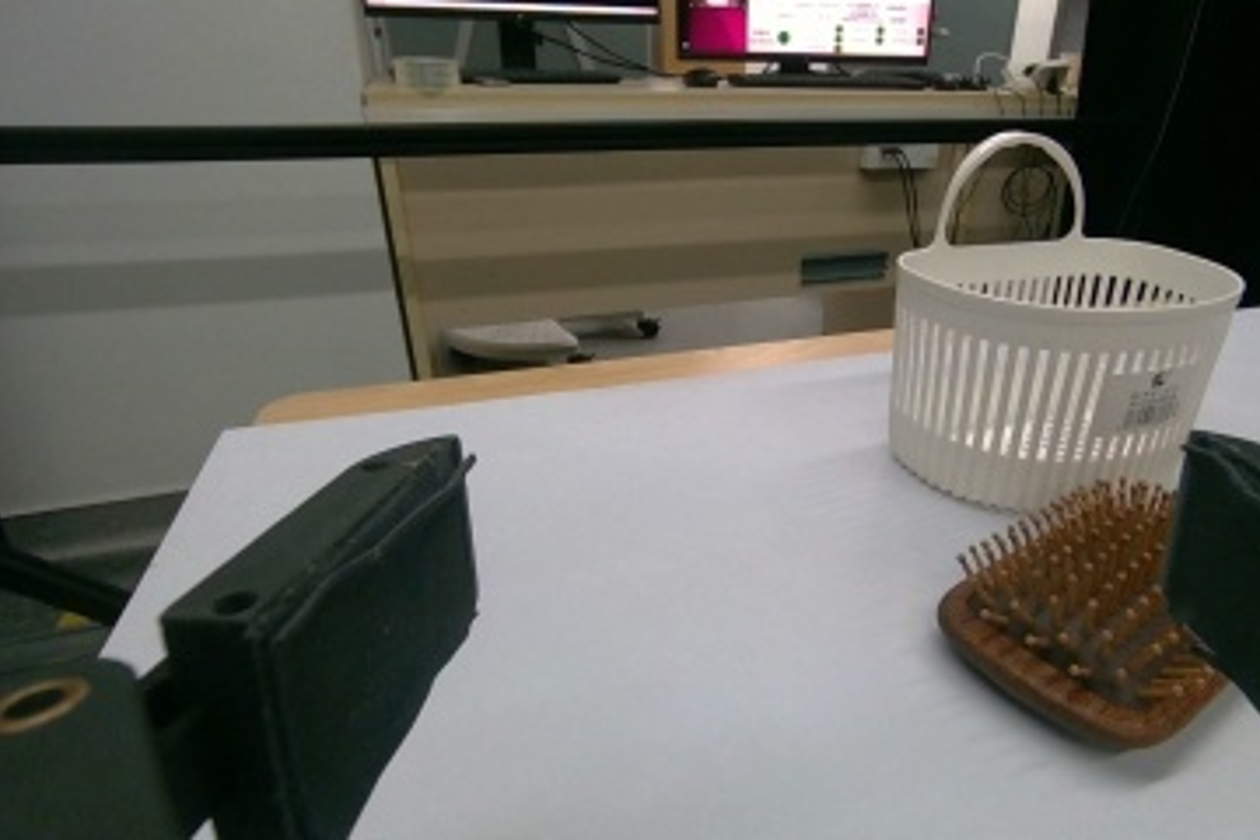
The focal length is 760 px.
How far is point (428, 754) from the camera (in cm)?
22.4
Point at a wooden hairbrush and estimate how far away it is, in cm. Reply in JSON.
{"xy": [1055, 621], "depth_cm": 24.2}
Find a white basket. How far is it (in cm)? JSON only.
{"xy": [1062, 334], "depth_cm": 30.3}
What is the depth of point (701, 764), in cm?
22.4
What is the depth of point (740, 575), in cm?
30.6
